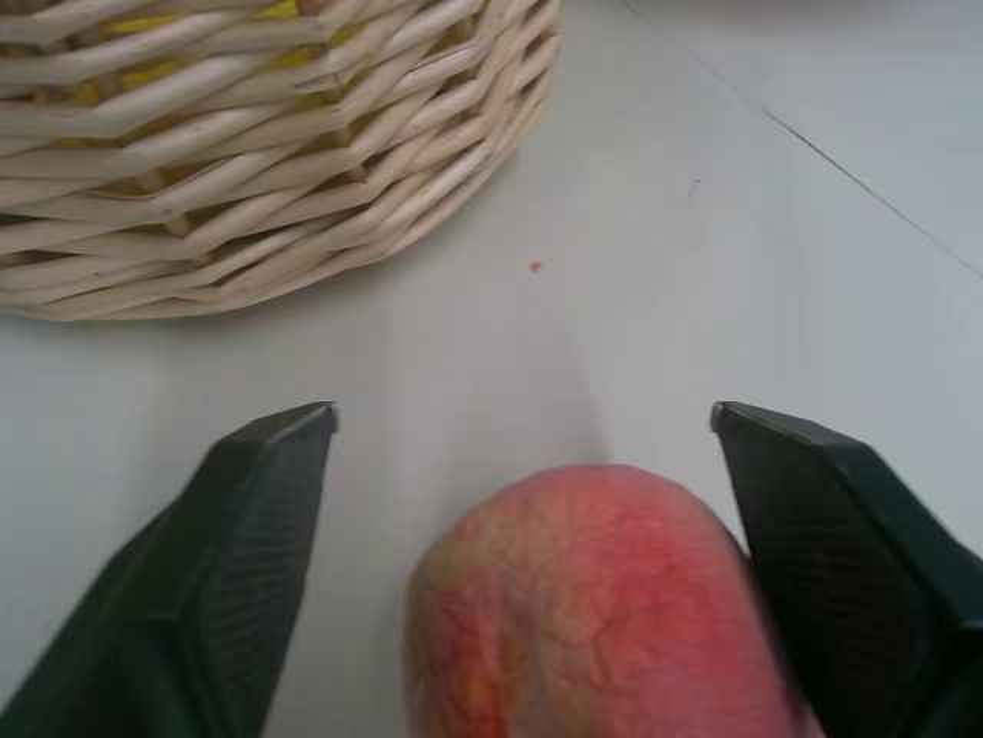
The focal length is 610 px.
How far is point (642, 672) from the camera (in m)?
0.064
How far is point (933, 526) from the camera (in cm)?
6.1
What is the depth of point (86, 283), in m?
0.124
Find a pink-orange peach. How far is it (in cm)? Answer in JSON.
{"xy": [585, 608], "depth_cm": 6.9}
